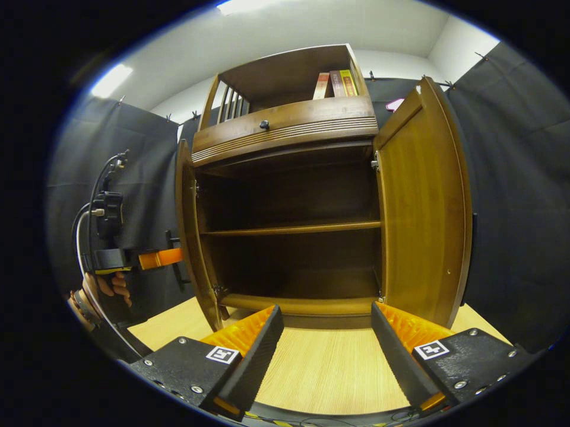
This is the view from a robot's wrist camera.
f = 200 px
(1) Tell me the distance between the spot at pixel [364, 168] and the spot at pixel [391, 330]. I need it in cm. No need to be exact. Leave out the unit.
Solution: 87
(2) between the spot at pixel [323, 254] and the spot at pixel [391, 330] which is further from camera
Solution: spot at pixel [323, 254]
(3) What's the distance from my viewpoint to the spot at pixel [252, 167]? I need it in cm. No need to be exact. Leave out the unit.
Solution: 71
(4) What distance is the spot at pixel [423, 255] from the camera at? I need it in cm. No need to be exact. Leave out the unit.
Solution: 21
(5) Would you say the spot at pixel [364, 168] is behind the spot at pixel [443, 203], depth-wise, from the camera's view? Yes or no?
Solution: Yes.
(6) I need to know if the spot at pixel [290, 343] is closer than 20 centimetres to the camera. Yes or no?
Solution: No.
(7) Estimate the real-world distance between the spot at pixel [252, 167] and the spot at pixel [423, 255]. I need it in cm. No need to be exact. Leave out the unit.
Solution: 65
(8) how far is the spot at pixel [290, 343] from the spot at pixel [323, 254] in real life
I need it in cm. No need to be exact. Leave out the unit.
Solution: 54
